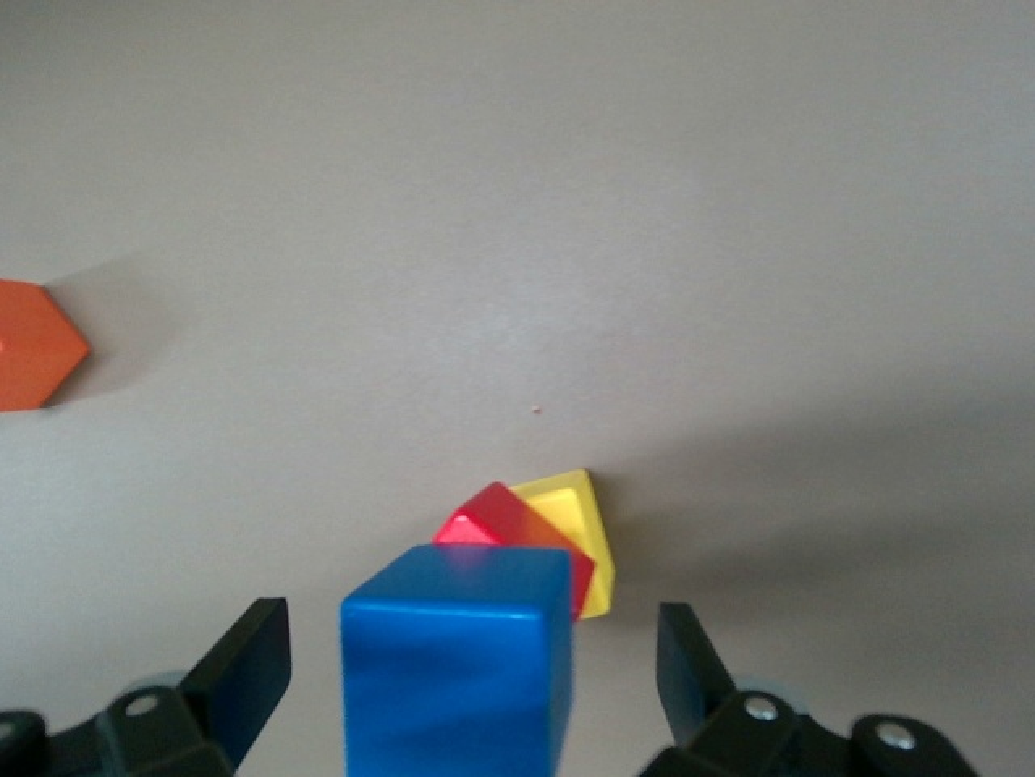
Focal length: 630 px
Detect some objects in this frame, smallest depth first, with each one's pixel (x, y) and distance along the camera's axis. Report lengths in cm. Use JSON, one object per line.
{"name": "blue cube", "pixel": [458, 659], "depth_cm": 14.1}
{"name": "red block", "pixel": [494, 515], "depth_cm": 21.0}
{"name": "yellow block", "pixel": [568, 501], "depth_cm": 23.6}
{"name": "orange block", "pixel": [41, 347], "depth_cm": 30.3}

